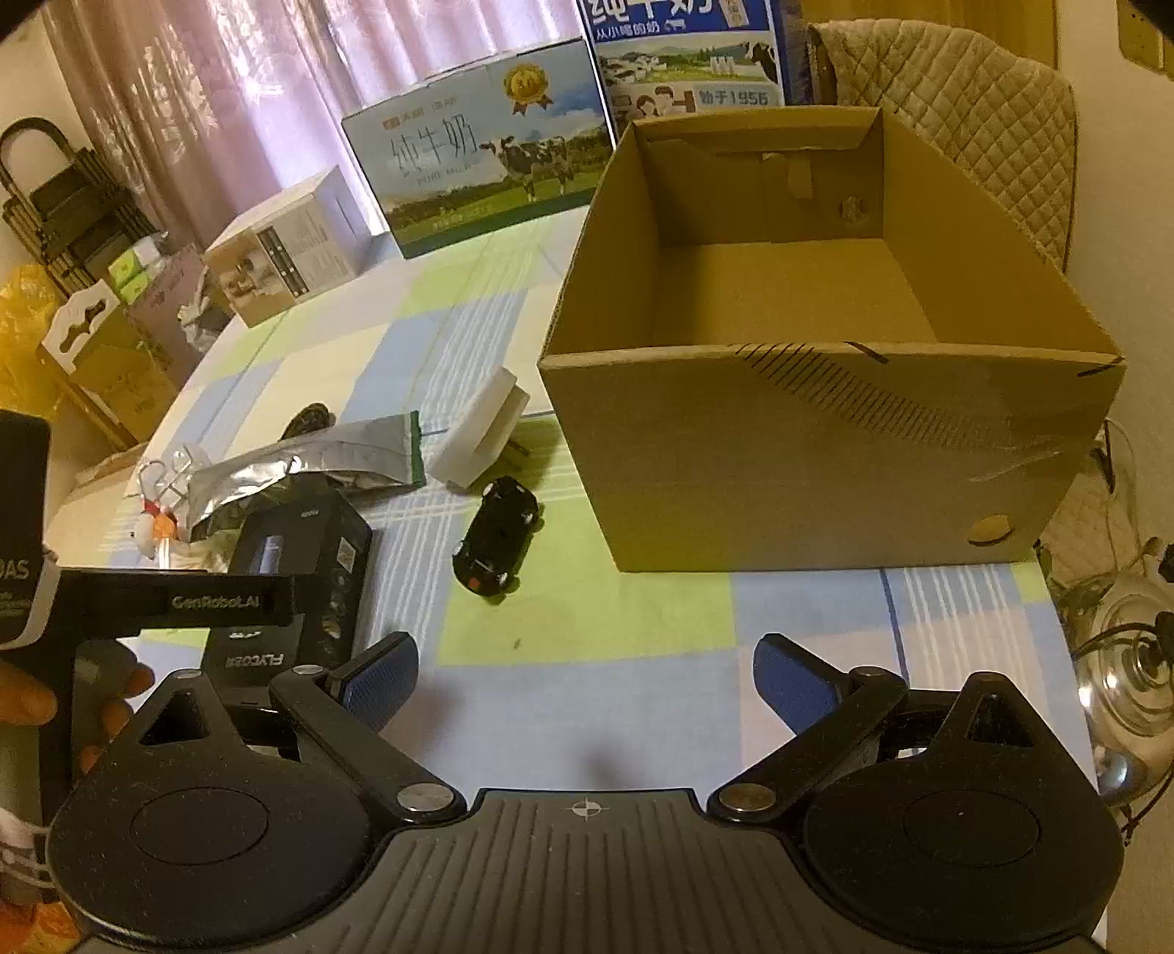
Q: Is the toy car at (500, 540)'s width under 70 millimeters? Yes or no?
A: Yes
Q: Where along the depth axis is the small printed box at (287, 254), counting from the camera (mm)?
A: 549 millimeters
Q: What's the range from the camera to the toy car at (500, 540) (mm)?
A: 280 millimeters
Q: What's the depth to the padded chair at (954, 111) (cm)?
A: 42.3 centimeters
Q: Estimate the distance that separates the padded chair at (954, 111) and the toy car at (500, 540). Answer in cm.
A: 72.3 centimeters
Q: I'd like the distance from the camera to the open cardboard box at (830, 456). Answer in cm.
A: 17.9 centimeters
